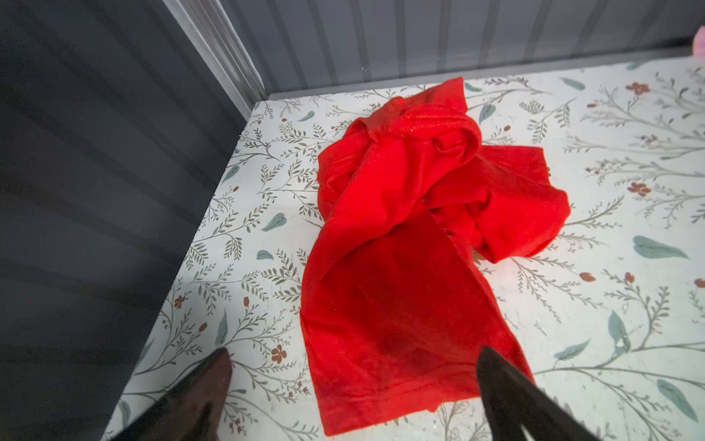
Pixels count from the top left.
The sideways and vertical offset from the gripper's axis to the red cloth @ (422, 195) is 6 cm to the right and 1 cm up.
